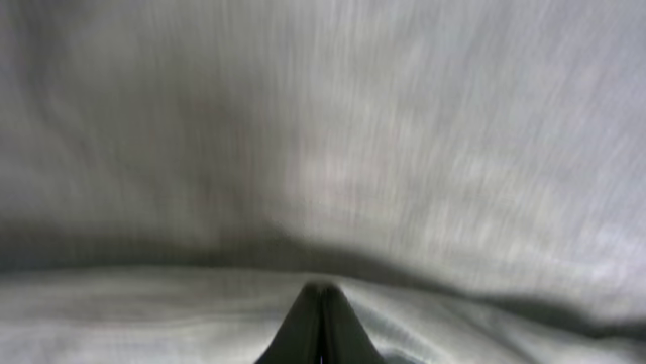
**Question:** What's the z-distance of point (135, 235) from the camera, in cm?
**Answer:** Point (135, 235) sits about 10.3 centimeters away.

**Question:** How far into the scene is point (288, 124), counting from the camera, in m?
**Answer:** Depth: 0.092 meters.

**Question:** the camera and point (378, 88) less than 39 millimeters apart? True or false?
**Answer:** False.

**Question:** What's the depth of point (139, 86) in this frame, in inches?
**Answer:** 3.5 inches or so.

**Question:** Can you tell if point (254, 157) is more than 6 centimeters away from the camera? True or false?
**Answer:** True.

